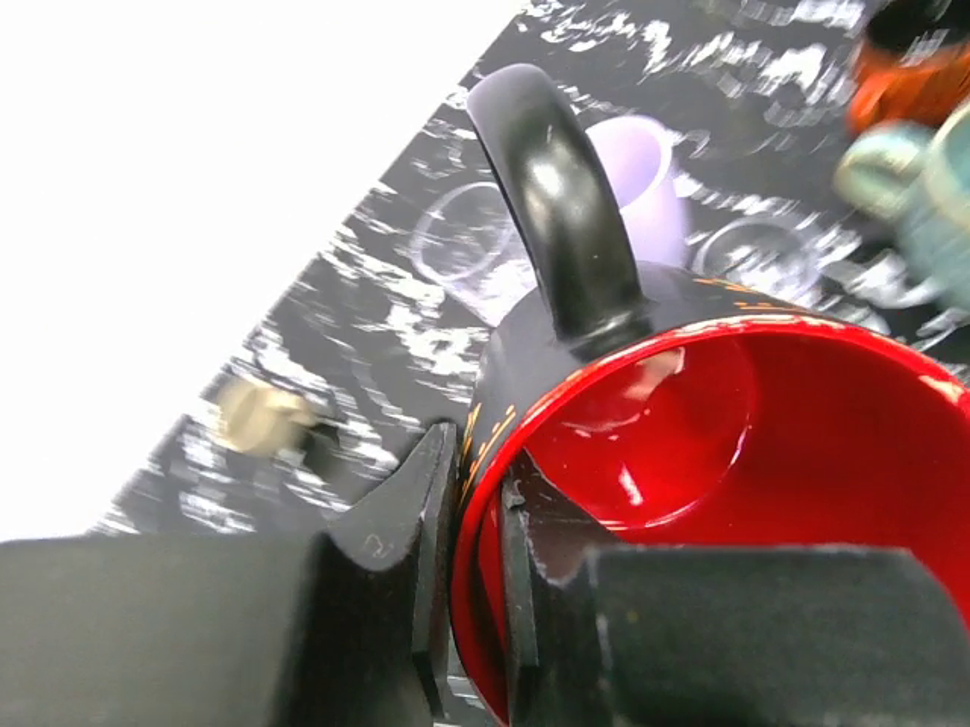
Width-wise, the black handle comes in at 0.017m.
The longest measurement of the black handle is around 0.051m.
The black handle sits 0.099m from the camera.
